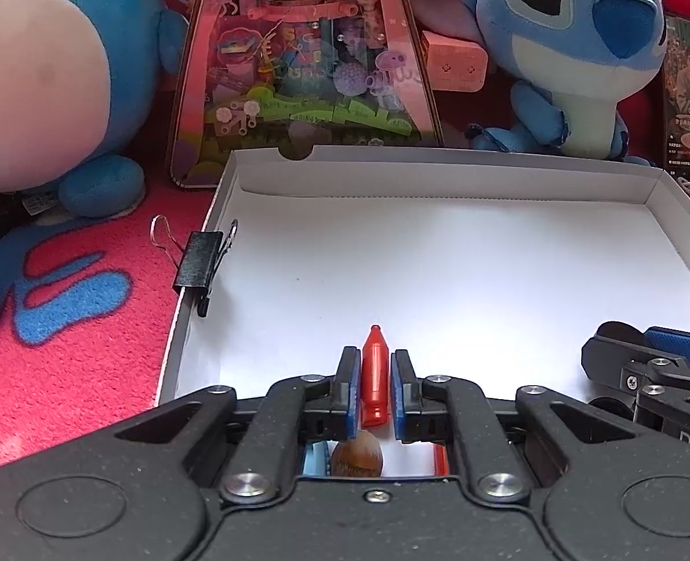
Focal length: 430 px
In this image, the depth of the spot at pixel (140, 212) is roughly 246 mm.
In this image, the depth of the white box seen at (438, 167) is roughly 244 mm.
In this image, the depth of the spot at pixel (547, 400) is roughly 88 mm.
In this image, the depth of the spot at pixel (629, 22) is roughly 174 mm.
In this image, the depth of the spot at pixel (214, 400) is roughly 94 mm.
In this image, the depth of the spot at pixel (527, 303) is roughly 203 mm.
